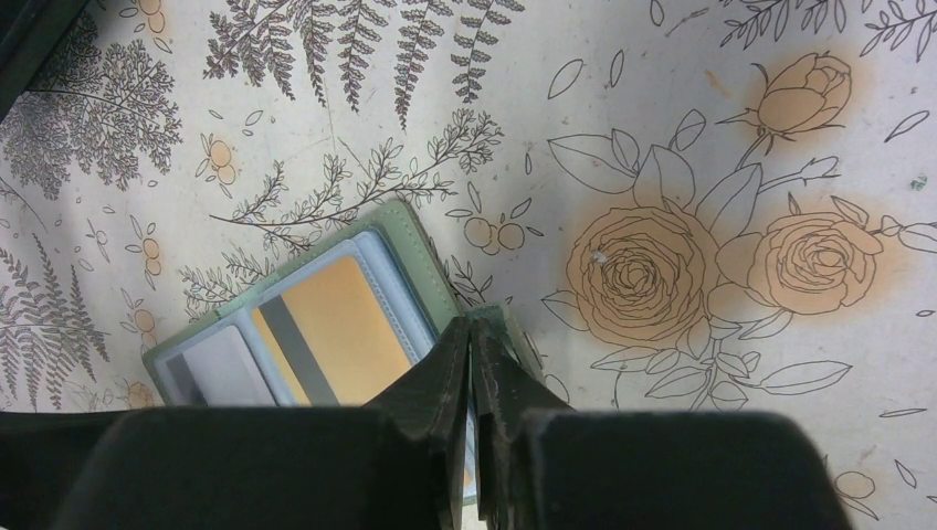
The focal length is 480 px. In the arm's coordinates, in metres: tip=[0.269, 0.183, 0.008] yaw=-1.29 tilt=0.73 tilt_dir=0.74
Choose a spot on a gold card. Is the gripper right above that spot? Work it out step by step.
Gold card: pixel (326, 331)
Going straight down, the gripper lands at: (476, 323)
Gap right in the image ≈ -0.050 m
Gap up in the image ≈ -0.005 m
Image right, in the arm's axes = (cos(yaw), sin(yaw)) = (cos(-1.29), sin(-1.29)) = (0.277, -0.961)
Image up, in the arm's axes = (-sin(yaw), cos(yaw)) = (0.961, 0.277)
Move = gap right * image right + gap up * image up = -0.050 * (0.277, -0.961) + (-0.005) * (0.961, 0.277) = (-0.019, 0.047) m
Goal = tip + move = (0.269, 0.183) + (-0.019, 0.047) = (0.250, 0.230) m
Distance to move = sqrt((-0.019)^2 + 0.047^2) = 0.051 m
Lined up (within 0.02 m)? 0.051 >= 0.02, so no
